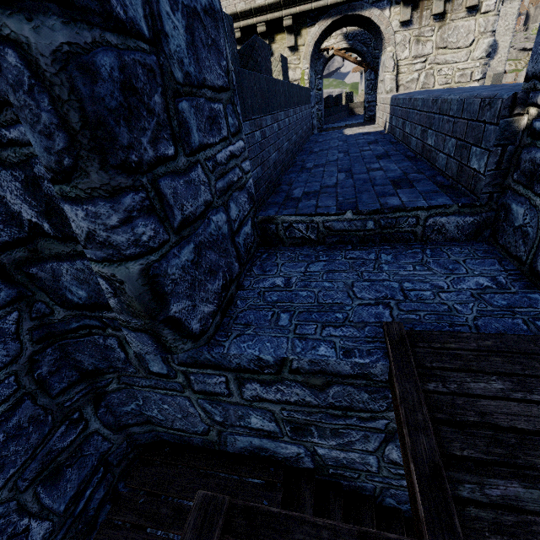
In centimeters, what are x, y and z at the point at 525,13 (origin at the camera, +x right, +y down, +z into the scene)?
(6003, -6023, 6350)

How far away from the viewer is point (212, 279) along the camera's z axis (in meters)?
2.40

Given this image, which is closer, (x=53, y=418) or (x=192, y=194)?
(x=192, y=194)

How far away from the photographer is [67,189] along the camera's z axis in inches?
56.1

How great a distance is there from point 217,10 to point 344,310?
308 cm

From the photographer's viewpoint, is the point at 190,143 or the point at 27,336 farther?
the point at 27,336

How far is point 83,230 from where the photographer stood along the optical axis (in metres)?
1.56

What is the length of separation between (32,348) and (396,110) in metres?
8.86

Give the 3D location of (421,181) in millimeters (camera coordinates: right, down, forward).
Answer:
(2199, -1280, 3920)

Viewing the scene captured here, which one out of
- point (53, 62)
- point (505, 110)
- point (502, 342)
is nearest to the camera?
point (53, 62)

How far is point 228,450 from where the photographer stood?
3305mm

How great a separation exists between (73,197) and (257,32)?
496 inches

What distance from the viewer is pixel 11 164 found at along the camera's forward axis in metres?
1.74

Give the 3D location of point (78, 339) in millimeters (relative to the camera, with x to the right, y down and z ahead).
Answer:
(-1837, 669, 2596)

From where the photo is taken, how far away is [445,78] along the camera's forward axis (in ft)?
32.8

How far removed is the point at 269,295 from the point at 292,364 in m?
0.87

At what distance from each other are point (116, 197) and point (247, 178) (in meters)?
2.10

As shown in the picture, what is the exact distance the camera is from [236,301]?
9.46 ft

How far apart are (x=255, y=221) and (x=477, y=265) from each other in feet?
8.41

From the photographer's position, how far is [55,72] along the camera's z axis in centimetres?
117

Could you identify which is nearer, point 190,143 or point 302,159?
point 190,143

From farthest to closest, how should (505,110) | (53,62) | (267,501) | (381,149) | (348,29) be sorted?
(348,29) → (381,149) → (267,501) → (505,110) → (53,62)

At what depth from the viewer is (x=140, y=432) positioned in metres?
3.42
